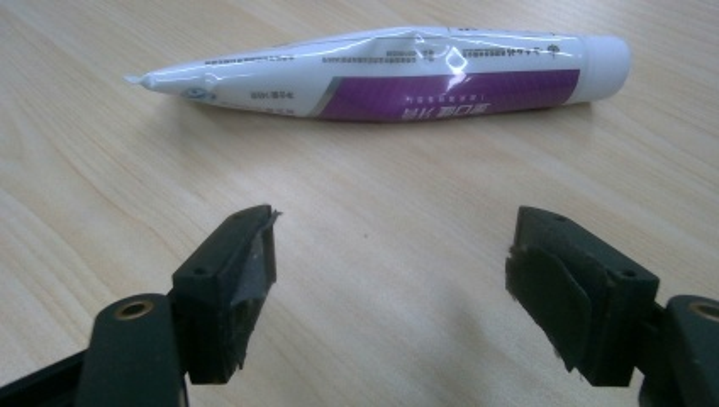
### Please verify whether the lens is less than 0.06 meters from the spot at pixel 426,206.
No.

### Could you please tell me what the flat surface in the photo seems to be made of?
Wood or wood-effect laminate

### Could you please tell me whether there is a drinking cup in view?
No, there is no drinking cup in view.

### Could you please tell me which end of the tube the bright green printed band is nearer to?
The printed band is actually purple rather than green, and it is nearer to the capped end.

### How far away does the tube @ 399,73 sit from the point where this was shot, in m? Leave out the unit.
0.142

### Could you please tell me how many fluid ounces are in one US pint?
16 US fluid ounces

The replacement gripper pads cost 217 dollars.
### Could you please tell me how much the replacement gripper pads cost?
217 dollars

